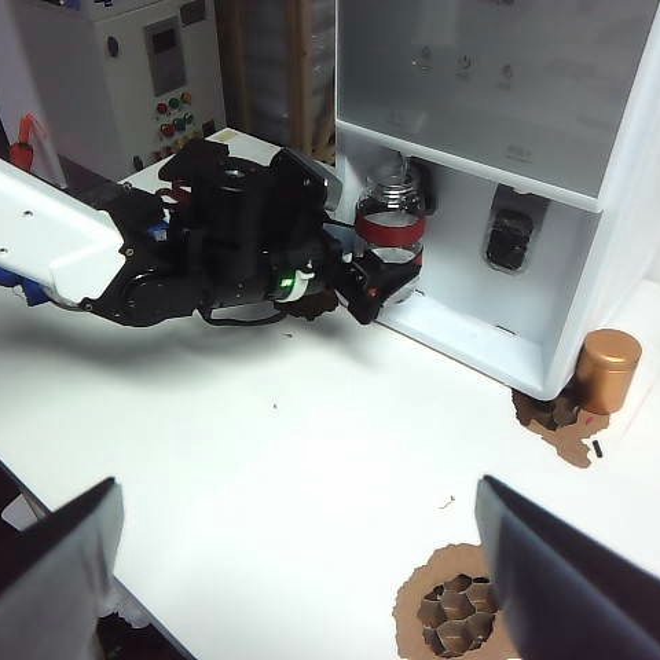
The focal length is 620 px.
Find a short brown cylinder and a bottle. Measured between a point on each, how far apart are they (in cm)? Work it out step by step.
Short brown cylinder: at (611, 351), depth ≈ 54.0 cm
Bottle: at (391, 209), depth ≈ 54.8 cm
Difference in the image plane ≈ 22.4 cm
Depth difference = 54.8 - 54.0 = 0.8 cm
Distance = sqrt(difference in the image plane^2 + depth difference^2) = sqrt(22.4^2 + 0.8^2) = 22.4 cm
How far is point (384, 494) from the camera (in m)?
0.521
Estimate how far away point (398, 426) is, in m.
0.572
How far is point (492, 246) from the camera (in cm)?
51.9
